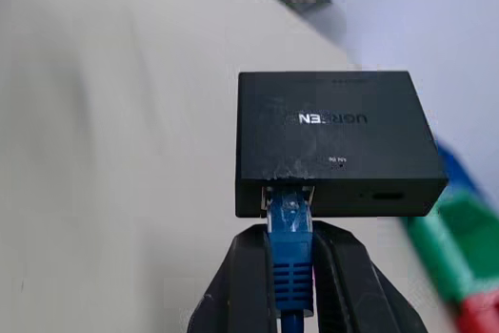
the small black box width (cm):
5.3
